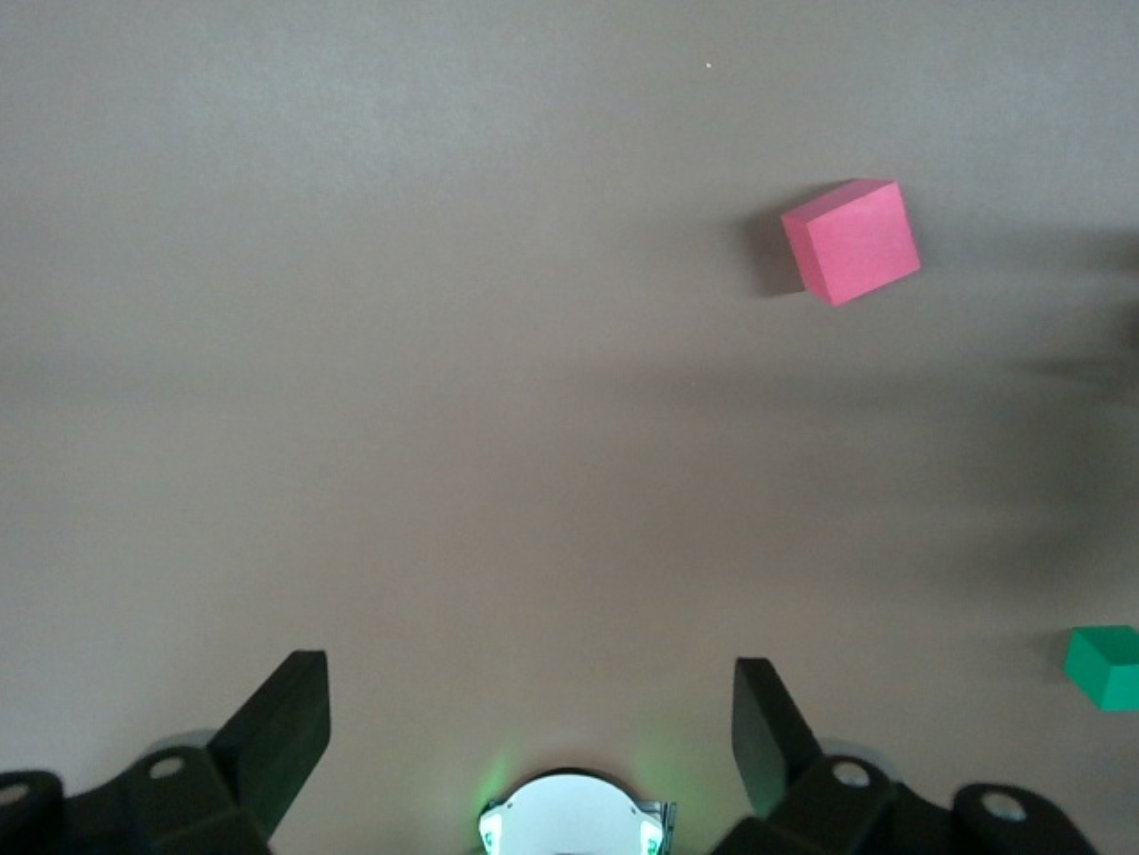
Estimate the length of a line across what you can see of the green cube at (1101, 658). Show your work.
Physical size ≈ 6.8 cm
Edges: (1101, 627), (1101, 708)
Apparent size = 708 - 627 = 81 px
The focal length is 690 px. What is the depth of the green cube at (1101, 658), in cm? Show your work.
Distance from the camera = focal length · physical size / apparent size = 690 · 6.8 / 81 = 57.9 cm
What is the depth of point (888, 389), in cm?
53.4
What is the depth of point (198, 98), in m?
0.47
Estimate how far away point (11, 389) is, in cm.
54.8
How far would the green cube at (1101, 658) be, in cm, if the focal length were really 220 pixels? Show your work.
Distance from the camera = focal length · physical size / apparent size = 220 · 6.8 / 81 = 18.5 cm
